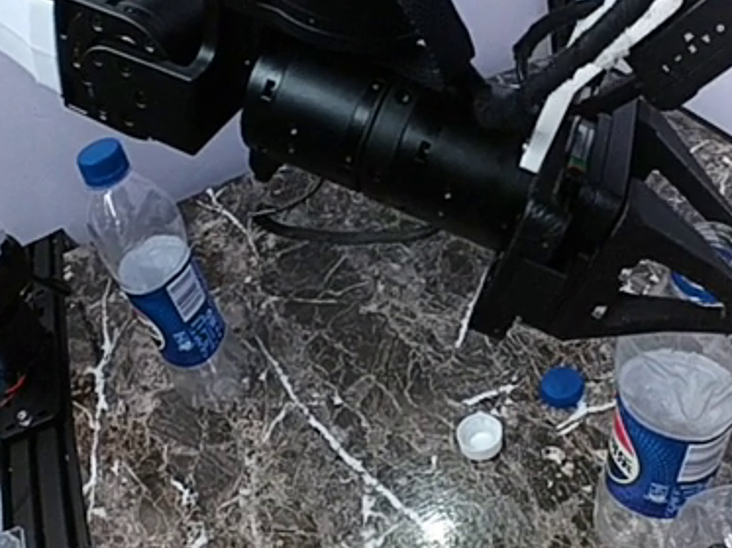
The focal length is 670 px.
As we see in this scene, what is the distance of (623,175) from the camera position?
0.656 feet

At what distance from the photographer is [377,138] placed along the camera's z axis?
0.717 ft

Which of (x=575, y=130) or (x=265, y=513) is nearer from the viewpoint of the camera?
(x=575, y=130)

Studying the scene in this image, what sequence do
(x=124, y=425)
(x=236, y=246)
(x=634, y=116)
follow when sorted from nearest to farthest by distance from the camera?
(x=634, y=116) → (x=124, y=425) → (x=236, y=246)

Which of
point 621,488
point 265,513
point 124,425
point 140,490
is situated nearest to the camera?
point 621,488

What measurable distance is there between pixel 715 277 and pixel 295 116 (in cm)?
15.2

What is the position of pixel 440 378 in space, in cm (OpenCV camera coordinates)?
(5.6, 7.9, 50.3)

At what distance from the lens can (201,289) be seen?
45.7 cm

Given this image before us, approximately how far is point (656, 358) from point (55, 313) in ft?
1.96

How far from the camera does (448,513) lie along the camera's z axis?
0.42 meters

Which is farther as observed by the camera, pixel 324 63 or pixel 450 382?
pixel 450 382

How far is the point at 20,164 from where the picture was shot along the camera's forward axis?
710 mm

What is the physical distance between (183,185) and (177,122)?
0.59 metres

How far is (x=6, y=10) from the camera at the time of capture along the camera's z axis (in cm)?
24.1

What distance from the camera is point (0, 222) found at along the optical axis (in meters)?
0.74

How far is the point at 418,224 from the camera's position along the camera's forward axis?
0.64 metres

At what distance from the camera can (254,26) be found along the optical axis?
21.6cm

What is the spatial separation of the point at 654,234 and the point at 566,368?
295mm

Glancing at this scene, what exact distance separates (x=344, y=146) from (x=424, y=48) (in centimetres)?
4.2

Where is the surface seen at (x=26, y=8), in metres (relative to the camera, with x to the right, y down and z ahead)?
(-0.137, -0.105, 0.233)

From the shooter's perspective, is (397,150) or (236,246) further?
(236,246)

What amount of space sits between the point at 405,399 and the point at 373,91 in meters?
0.32

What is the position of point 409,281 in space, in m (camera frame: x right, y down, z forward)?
(0.038, 0.007, 0.588)
